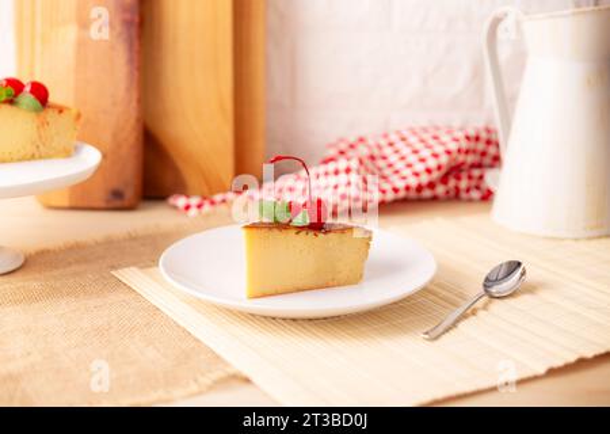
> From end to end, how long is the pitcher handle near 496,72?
14.1 centimeters.
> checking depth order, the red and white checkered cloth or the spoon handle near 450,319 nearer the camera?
The spoon handle.
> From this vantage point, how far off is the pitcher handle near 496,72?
127.7 centimeters.
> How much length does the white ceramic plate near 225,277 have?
21.1 centimeters.
